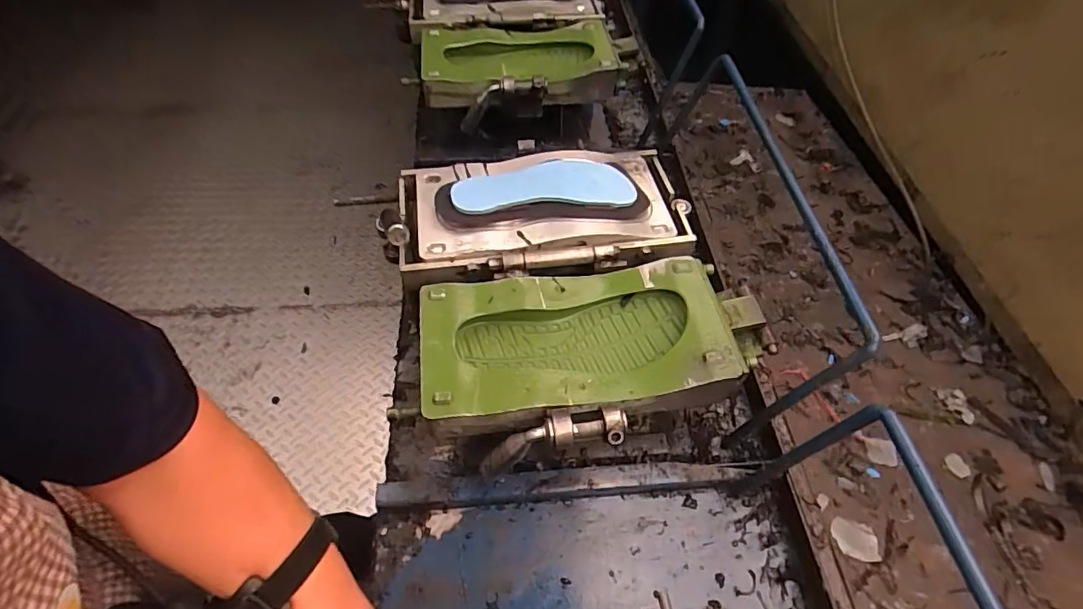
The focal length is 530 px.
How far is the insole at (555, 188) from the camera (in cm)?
67.0
